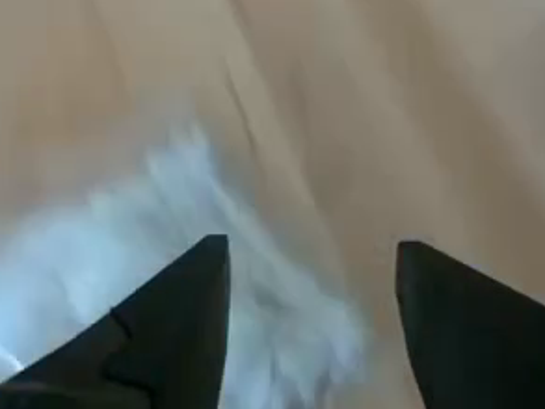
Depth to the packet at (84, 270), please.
160 millimetres
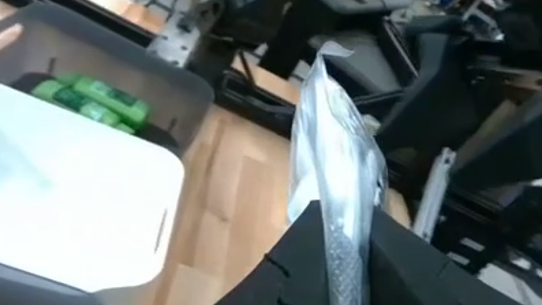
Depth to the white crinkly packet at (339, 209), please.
99 millimetres
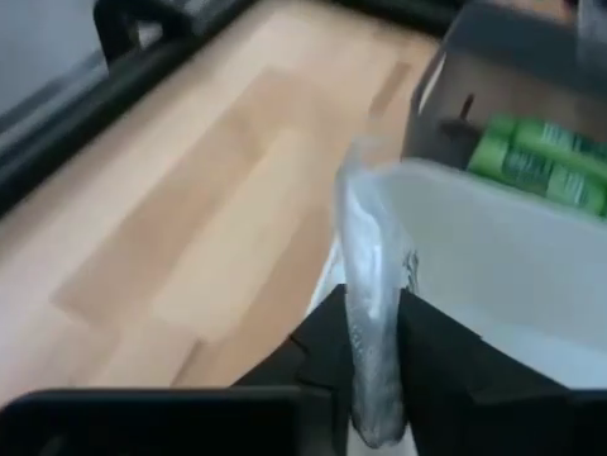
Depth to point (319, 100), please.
308 millimetres
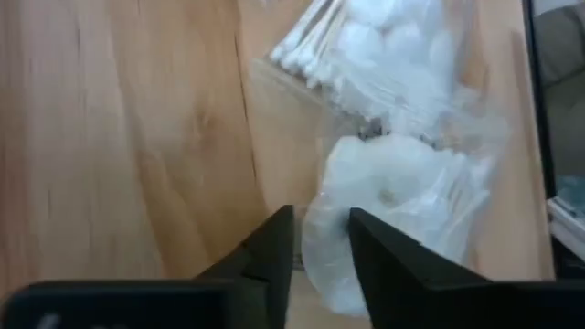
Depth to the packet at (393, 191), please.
124 millimetres
